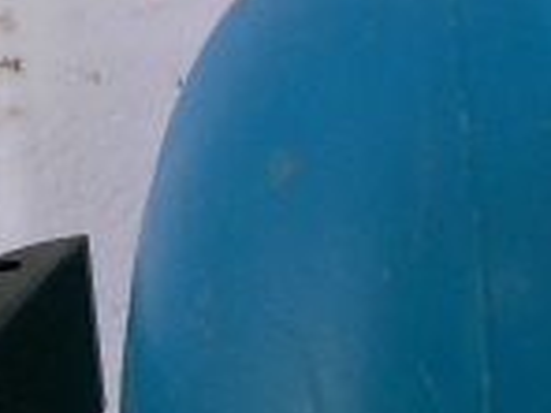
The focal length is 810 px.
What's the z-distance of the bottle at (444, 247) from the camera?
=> The camera is 70 mm from the bottle at (444, 247).
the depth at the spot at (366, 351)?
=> I'd estimate 68 mm.
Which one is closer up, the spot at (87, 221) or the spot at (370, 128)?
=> Should be the spot at (370, 128).
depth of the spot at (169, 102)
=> 217 mm, roughly.
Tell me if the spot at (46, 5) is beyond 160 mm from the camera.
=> yes
